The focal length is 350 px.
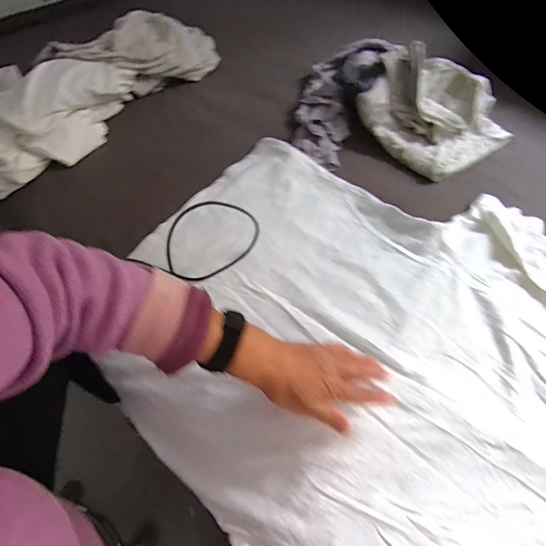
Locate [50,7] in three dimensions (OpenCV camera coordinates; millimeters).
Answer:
(-563, -672, 883)

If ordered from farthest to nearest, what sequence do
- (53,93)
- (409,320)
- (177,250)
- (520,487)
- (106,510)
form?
(106,510)
(53,93)
(177,250)
(409,320)
(520,487)

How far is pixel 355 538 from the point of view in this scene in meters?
0.38

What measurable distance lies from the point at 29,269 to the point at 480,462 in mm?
491

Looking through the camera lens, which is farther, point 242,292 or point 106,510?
point 106,510

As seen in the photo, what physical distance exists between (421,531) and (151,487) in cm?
71.6

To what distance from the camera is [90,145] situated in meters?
0.70

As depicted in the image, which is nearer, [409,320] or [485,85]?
[409,320]

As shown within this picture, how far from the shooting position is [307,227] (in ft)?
1.91

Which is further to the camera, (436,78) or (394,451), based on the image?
(436,78)

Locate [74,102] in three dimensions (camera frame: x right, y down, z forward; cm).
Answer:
(-37.1, -31.7, 65.1)

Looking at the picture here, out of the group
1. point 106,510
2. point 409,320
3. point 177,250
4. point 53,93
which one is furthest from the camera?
point 106,510

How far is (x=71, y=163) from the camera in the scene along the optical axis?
68.1cm

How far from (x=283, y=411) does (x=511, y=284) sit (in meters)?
0.39

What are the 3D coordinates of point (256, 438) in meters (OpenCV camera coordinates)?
(-0.021, 0.204, 0.431)

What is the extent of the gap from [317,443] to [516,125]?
2.551 feet

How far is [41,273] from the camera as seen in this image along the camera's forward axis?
24.0cm

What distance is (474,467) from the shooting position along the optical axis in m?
0.40

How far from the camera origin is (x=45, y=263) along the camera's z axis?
0.24 m

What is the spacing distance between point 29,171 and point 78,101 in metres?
0.16

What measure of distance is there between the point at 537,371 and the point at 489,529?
20.2 centimetres

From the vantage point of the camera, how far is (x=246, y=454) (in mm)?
427

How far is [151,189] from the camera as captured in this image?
0.69 m
